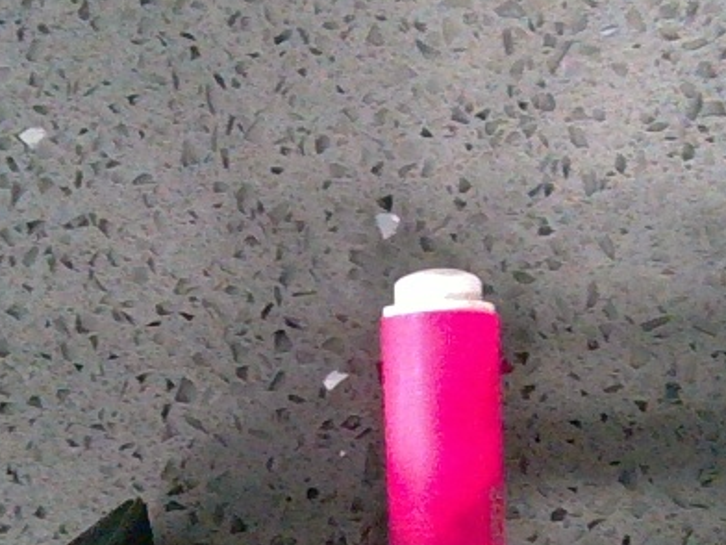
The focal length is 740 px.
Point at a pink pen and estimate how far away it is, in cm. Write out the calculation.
Location: (441, 332)
Edges: (390, 534), (503, 531)
Span in pixels = √((503 − 390)² + (534 − 531)²) = 113 px
Actual span ≈ 1.4 cm
Depth = focal length × actual span ÷ span in pixels = 740 × 1.4 ÷ 113 = 9.2 cm
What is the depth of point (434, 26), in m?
0.106
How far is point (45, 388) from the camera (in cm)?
10.6
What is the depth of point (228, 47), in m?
0.107
